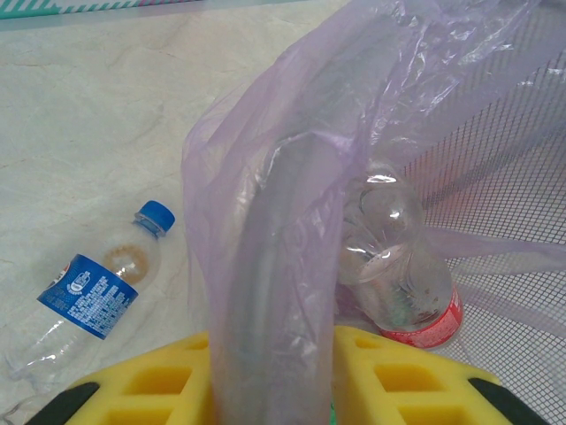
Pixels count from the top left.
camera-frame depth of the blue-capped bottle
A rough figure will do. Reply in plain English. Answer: From the lens, the blue-capped bottle is about 24 centimeters away.
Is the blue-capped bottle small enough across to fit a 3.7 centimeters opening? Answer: No.
